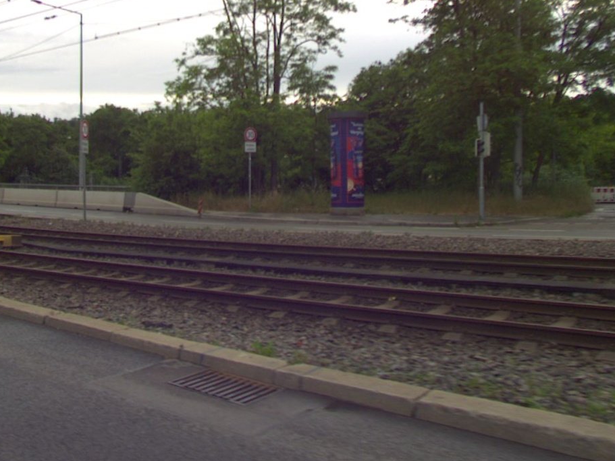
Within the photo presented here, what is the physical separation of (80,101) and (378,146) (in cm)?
1661

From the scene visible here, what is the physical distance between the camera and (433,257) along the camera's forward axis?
11.0 metres

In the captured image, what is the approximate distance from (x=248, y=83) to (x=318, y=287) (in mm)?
23389

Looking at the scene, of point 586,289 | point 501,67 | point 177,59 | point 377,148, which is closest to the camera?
point 586,289

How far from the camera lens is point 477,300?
820 centimetres

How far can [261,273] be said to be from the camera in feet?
35.9

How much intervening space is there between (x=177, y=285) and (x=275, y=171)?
24527 millimetres

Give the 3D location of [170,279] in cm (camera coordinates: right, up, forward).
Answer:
(-218, -77, 1060)

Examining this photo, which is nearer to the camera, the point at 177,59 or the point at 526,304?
the point at 526,304

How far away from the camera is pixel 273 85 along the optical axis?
35.3 metres

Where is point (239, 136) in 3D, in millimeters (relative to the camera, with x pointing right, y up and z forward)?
(-3452, 4599, 33828)

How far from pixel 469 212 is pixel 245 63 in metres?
12.0

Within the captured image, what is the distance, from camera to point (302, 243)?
49.2ft

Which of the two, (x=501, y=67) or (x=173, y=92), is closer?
(x=501, y=67)

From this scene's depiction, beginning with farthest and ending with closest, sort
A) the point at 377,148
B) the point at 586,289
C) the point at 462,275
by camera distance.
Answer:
1. the point at 377,148
2. the point at 462,275
3. the point at 586,289

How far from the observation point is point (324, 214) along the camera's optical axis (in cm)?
2930

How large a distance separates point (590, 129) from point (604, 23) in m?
5.23

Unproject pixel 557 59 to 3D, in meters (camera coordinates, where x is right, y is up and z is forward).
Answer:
(11.69, 7.93, 33.45)

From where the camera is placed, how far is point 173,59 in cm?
3158

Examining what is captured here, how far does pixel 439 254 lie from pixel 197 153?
2515 cm

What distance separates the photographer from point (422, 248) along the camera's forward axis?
13.6m

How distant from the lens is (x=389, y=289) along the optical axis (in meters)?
8.88
